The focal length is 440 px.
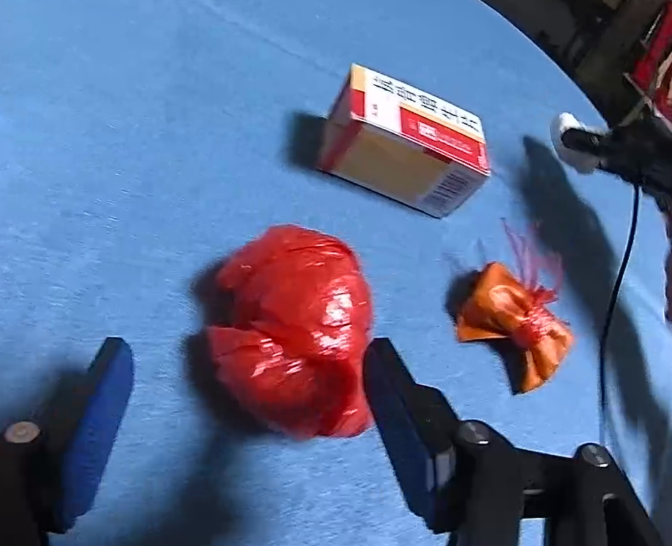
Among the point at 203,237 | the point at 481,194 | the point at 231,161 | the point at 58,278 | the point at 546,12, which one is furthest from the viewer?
the point at 546,12

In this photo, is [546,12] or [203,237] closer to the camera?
[203,237]

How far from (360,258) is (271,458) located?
10.3 centimetres

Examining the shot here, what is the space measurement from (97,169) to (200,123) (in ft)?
0.202

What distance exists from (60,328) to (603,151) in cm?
37.1

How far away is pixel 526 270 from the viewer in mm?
268

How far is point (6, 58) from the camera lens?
17.9cm

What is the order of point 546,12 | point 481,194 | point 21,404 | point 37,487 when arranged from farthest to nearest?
point 546,12, point 481,194, point 21,404, point 37,487

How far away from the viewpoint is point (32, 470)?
5.9 centimetres

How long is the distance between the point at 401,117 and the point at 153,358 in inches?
6.22

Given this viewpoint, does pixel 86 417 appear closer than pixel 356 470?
Yes

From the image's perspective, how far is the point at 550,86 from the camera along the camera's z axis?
1.582 ft

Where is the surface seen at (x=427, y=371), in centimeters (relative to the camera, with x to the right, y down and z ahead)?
(4.4, 4.6, 20.2)

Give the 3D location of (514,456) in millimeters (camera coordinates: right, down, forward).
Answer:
(36, 35, 76)

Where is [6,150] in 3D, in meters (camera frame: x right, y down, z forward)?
(-0.152, -0.056, 0.158)

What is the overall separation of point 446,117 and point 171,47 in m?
0.170

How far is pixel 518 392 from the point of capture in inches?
8.68

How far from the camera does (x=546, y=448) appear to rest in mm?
212

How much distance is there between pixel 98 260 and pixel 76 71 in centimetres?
12.3

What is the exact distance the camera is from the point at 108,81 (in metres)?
0.203

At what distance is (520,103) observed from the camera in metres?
0.400

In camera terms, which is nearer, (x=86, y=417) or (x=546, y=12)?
(x=86, y=417)

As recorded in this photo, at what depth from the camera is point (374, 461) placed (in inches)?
6.68
